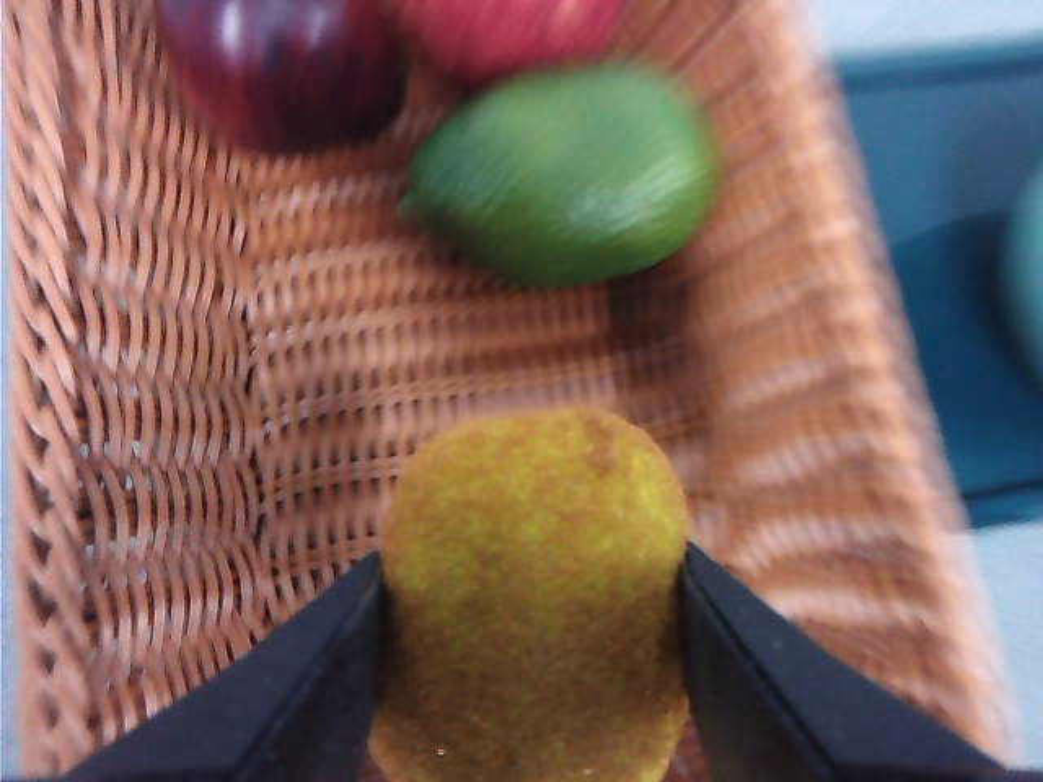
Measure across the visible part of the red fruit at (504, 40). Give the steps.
Physical span: about 5.4 cm
Edge pixels: (414, 40), (611, 40)
Apparent span = 611 - 414 = 197 px
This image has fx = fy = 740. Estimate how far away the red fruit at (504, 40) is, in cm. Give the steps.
Depth = focal length * physical span / apparent span = 740 * 5.4 / 197 = 20.3 cm
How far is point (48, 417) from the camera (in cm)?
16.2
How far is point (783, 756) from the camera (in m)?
0.08
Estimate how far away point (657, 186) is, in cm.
19.1
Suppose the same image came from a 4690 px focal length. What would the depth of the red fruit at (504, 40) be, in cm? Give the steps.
Depth = focal length * physical span / apparent span = 4690 * 5.4 / 197 = 128.6 cm
